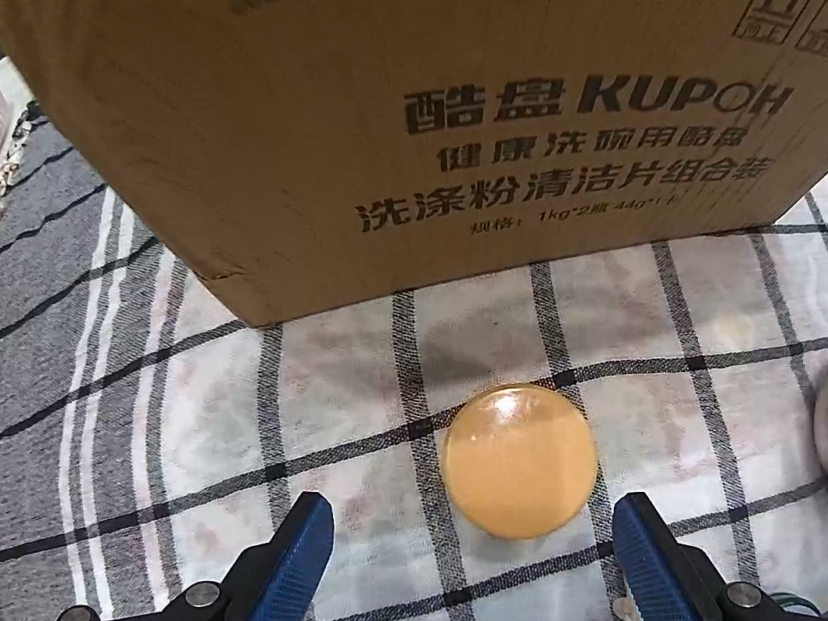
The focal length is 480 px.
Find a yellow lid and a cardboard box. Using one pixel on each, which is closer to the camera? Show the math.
Yellow lid: at (518, 446), depth ≈ 11.9 cm
Cardboard box: at (353, 72), depth ≈ 7.1 cm
Depths: 7.1 < 11.9
Closer: cardboard box
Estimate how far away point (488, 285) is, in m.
0.173
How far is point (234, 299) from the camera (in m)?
0.137
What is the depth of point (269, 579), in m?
0.080
